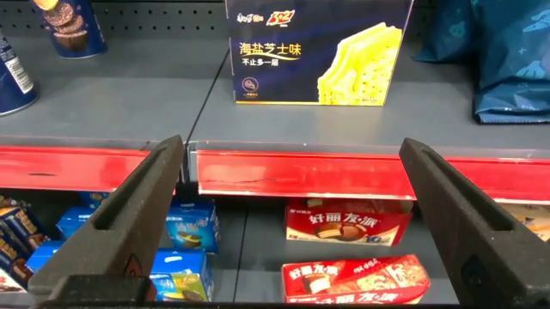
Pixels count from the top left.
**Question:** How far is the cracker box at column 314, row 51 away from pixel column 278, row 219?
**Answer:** It comes to 0.490m.

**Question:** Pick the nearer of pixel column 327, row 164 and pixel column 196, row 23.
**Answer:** Pretty sure it's pixel column 327, row 164.

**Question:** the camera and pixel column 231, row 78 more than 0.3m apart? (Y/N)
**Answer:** Y

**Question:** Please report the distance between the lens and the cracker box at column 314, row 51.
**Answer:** Its depth is about 0.274m.

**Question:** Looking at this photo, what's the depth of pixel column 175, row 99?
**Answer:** Looks like 0.321m.

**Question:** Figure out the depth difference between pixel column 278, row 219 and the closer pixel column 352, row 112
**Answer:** Around 0.389m deeper.

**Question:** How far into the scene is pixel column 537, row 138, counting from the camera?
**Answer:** 0.257m, roughly.

